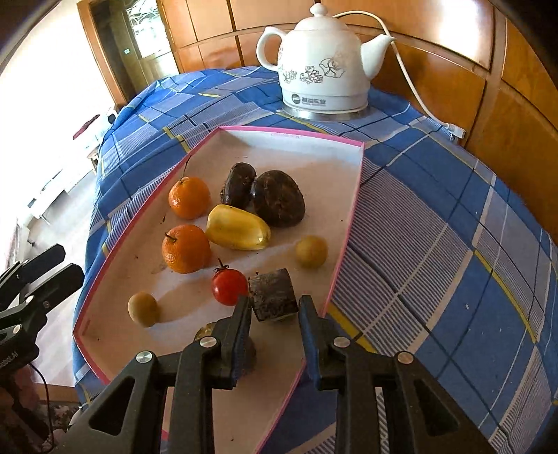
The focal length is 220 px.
**Question:** Camera-to-yellow fruit at pixel (x=237, y=227) range, in inches?
**Answer:** It's 6.1 inches away.

**Question:** Which one is closer up, the white flowered electric kettle at pixel (x=323, y=66) or the red cherry tomato at pixel (x=230, y=285)?
**Answer:** Pretty sure it's the red cherry tomato.

**Question:** Find the distance between pixel (x=311, y=163) and the red cherry tomato at pixel (x=230, y=285). [inches]
**Answer:** About 6.2 inches apart.

**Question:** Where along the depth axis is pixel (x=345, y=245), counting from the camera, in inches?
**Answer:** The camera is 5.3 inches from pixel (x=345, y=245).

**Question:** what is distance between the white flowered electric kettle at pixel (x=323, y=66) and the yellow fruit at pixel (x=237, y=227)
[inches]
**Answer:** ~9.8 inches

